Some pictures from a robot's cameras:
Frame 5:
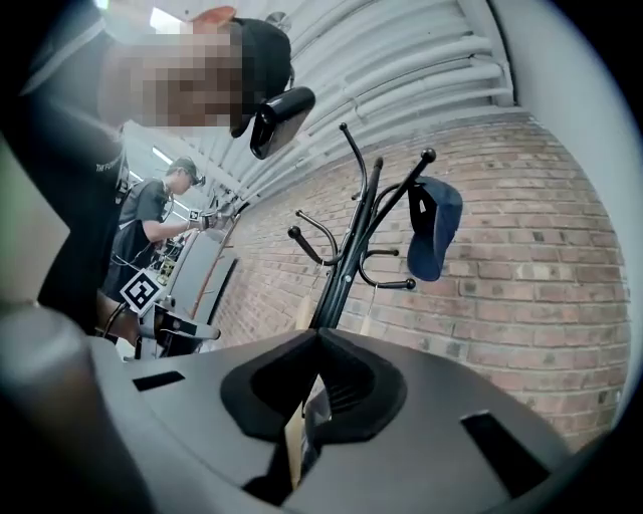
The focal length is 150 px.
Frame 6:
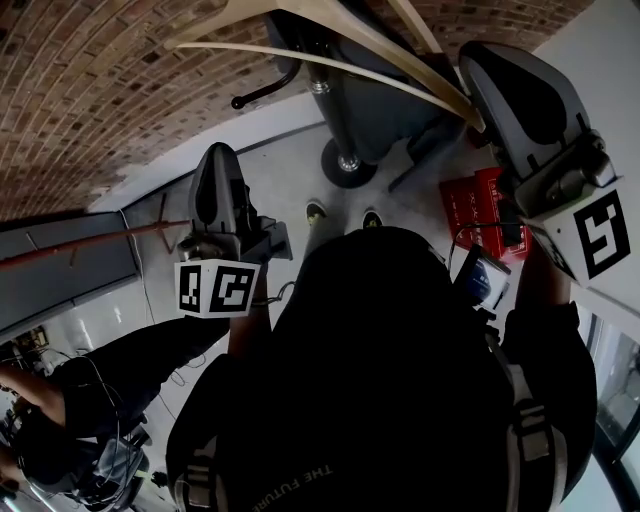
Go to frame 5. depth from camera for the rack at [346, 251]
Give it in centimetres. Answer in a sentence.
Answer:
From the lens, the rack at [346, 251] is about 29.9 cm away.
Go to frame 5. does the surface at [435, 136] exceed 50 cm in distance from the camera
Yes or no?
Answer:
yes
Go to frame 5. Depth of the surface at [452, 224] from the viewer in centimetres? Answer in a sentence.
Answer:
From the lens, the surface at [452, 224] is about 26.1 cm away.
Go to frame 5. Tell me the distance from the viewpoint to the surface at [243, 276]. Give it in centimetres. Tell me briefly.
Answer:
The depth of the surface at [243, 276] is 137.5 cm.
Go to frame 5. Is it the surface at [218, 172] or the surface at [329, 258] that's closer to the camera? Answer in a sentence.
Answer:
Comparing the surface at [218, 172] and the surface at [329, 258], the smaller distance from the camera belongs to the surface at [329, 258].
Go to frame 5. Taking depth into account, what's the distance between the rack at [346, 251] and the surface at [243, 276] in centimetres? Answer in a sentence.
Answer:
A straight line from the rack at [346, 251] to the surface at [243, 276] would be 135.9 cm long.
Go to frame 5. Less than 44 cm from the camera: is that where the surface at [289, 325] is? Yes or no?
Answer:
no
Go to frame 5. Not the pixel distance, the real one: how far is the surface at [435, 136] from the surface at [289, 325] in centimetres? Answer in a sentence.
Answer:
The vector from the surface at [435, 136] to the surface at [289, 325] has a length of 137.4 cm.
